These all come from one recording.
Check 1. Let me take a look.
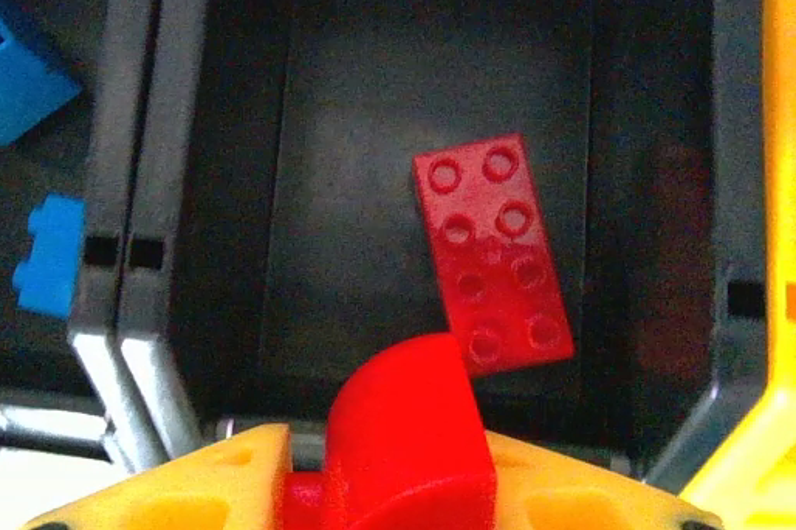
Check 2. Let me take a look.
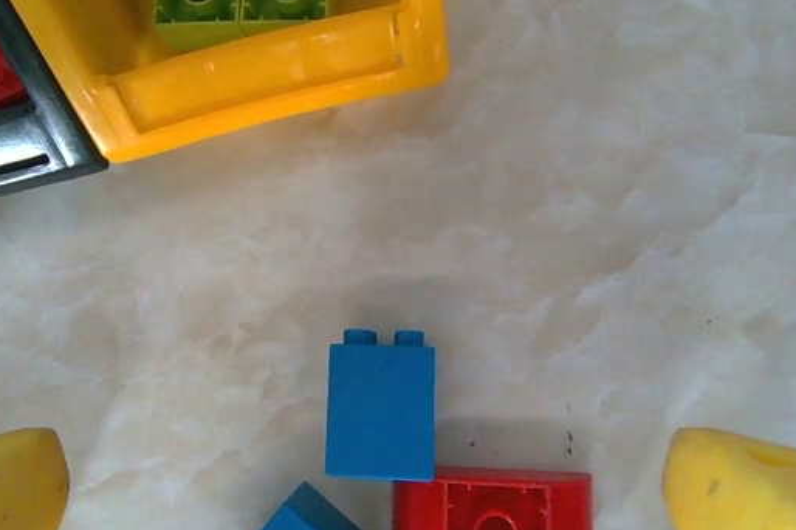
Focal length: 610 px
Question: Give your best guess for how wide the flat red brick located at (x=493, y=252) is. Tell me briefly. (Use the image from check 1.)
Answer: The width across the flat red brick located at (x=493, y=252) works out to 3.2 cm.

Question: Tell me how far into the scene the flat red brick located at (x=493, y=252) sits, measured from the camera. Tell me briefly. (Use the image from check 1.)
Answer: The camera sees the flat red brick located at (x=493, y=252) at a depth of 16.9 cm.

